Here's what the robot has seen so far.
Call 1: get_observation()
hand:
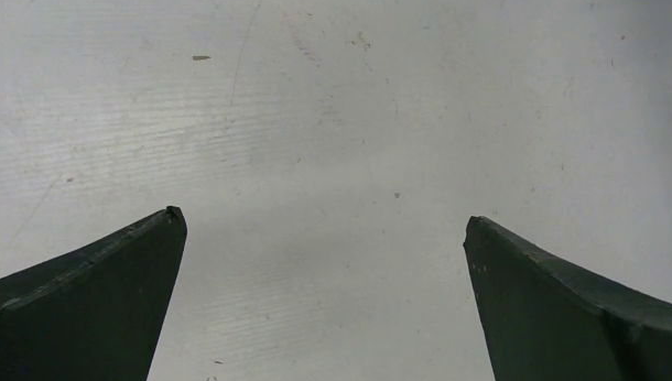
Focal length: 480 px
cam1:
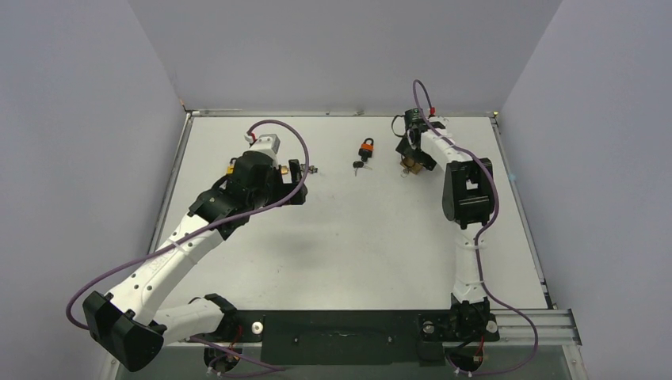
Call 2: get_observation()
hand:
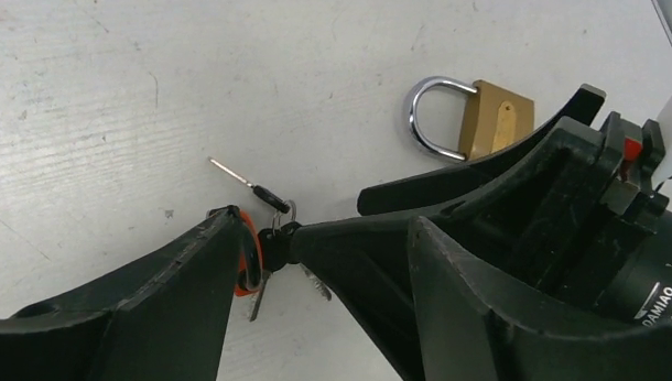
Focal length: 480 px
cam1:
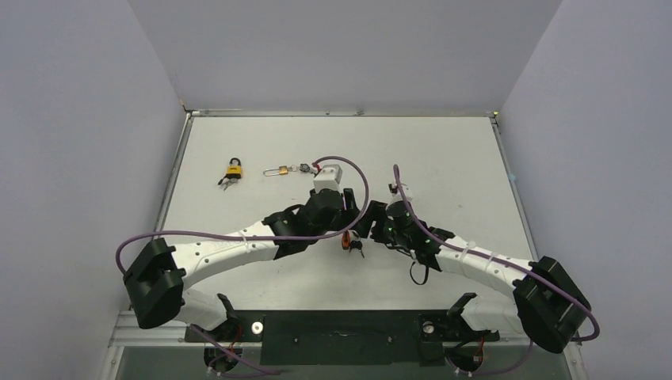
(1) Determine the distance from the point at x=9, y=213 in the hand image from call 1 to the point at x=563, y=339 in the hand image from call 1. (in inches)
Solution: 13.6 inches
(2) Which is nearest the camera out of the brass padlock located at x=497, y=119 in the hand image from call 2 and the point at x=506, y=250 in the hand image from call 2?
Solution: The point at x=506, y=250 in the hand image from call 2 is nearer.
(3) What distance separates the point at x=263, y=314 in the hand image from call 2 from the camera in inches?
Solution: Looks like 11.1 inches.
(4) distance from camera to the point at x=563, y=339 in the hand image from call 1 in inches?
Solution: Somewhere near 3.4 inches.
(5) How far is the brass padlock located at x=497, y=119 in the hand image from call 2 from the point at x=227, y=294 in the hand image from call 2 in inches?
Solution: roughly 9.9 inches
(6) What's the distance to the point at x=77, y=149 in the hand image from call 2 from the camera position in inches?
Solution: Depth: 9.7 inches.
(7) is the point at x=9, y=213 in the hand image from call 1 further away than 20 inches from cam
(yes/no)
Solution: No
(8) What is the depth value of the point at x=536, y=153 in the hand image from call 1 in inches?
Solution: It's 16.8 inches away.
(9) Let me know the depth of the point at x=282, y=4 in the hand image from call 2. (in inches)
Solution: Roughly 11.4 inches.
